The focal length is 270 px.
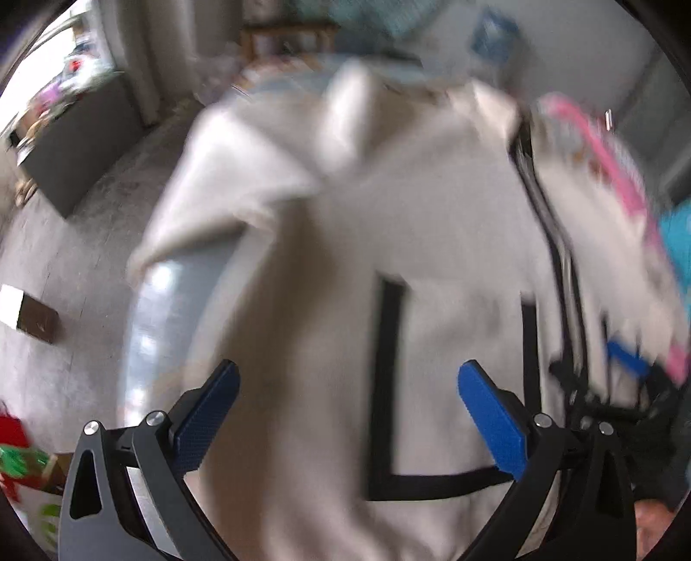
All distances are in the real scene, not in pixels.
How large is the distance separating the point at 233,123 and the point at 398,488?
0.317 meters

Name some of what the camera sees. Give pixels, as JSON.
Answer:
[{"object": "box", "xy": [28, 312]}]

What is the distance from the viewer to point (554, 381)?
0.448 feet

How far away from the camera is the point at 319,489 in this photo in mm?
109

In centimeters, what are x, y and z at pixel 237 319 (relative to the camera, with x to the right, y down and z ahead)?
(-5.3, 1.5, 12.2)

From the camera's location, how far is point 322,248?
5.74 inches

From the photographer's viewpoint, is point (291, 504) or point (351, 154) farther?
point (351, 154)

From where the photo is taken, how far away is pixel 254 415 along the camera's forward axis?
0.114 metres

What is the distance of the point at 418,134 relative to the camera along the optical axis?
217 millimetres

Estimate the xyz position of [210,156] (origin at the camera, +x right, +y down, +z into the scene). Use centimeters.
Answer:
(-12.0, -11.9, 19.2)

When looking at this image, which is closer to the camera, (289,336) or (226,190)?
(289,336)

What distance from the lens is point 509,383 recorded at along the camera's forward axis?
0.433ft

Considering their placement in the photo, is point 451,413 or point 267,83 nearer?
point 451,413

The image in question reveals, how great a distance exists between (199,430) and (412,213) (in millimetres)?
160

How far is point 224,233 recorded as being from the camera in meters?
0.162

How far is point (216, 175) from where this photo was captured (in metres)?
0.180

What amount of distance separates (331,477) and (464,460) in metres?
0.074

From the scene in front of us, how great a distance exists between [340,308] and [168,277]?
0.384 ft
